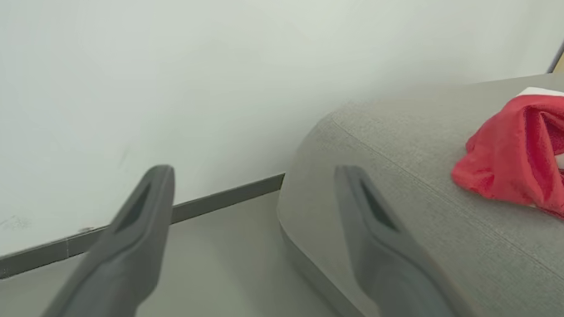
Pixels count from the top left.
What is the depth value of pixel x=81, y=224 in centimetres? A rough figure will do. Tell me briefly.
Answer:
About 68 centimeters from the camera.
Guess how far pixel x=526, y=153 is from the lens. (in centimetres) A rough figure will do. Tell me briefly.
Answer:
43 centimeters, roughly.
Okay, pixel x=560, y=290 versus pixel x=409, y=309: which one's closer to the camera? Tell me briefly.
Answer:
Pretty sure it's pixel x=409, y=309.
Depth reading at pixel x=307, y=259 in centimetres? A rough figure will do. Tell me briefly.
Answer:
Estimated at 67 centimeters.
depth from camera for pixel x=251, y=86
(in centimetres) A rough figure will do. Tell me briefly.
Answer:
Roughly 75 centimeters.
What's the distance from my viewpoint to pixel x=266, y=139 in centimetres? A rough figure will do. Tell me briefly.
Answer:
Roughly 86 centimeters.
